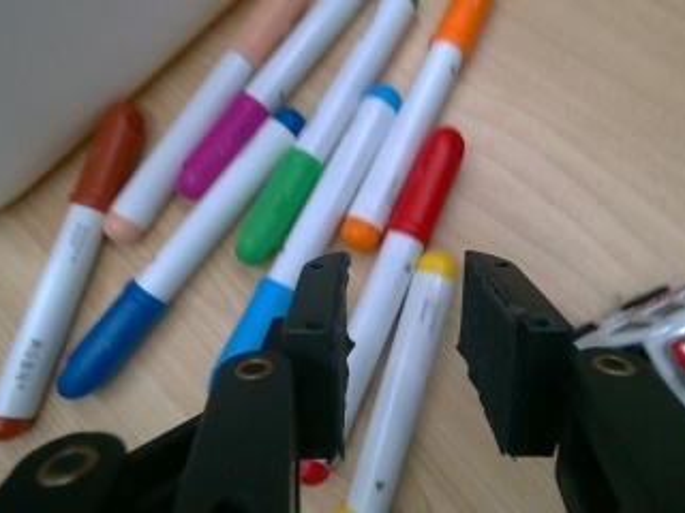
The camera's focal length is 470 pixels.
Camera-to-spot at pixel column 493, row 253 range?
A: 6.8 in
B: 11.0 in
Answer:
A
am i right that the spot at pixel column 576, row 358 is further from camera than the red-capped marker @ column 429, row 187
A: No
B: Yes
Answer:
A
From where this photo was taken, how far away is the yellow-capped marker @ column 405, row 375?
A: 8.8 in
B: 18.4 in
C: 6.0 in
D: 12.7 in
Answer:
C
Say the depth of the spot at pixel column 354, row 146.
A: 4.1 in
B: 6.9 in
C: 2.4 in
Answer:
B
